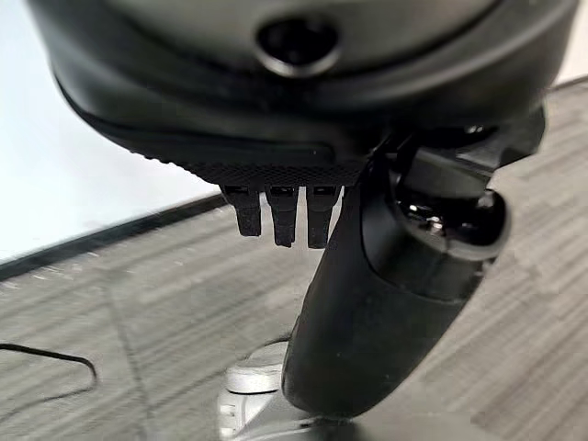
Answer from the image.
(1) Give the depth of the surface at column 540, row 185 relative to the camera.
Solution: Depth: 0.922 m.
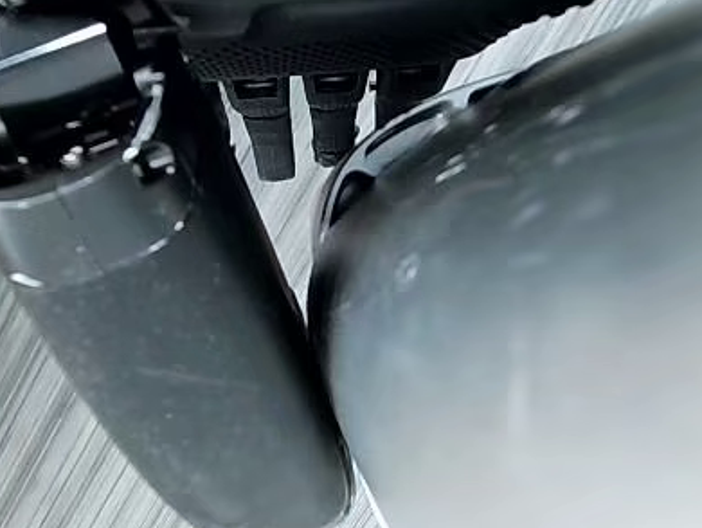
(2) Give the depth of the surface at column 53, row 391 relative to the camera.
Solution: Depth: 0.716 m.
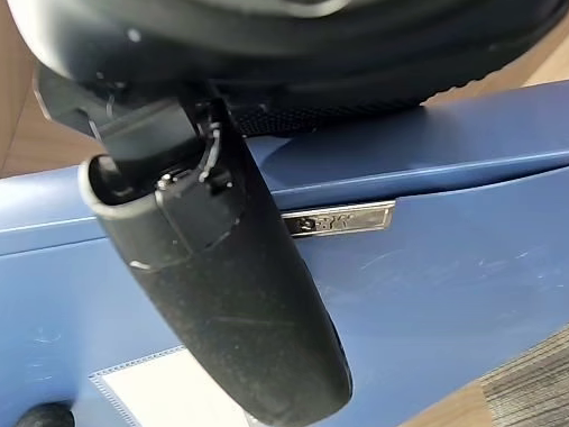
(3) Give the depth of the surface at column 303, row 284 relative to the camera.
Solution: Depth: 0.069 m.
